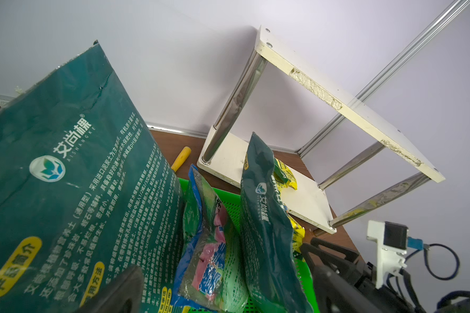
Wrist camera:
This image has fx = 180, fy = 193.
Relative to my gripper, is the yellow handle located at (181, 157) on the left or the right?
Left.
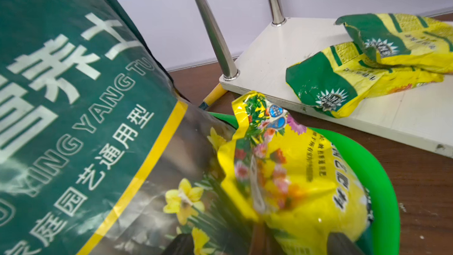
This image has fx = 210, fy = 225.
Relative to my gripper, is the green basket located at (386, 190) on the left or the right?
Right.
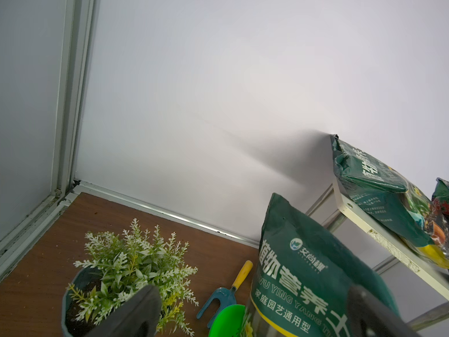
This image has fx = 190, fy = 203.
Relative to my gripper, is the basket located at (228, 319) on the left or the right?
Left.
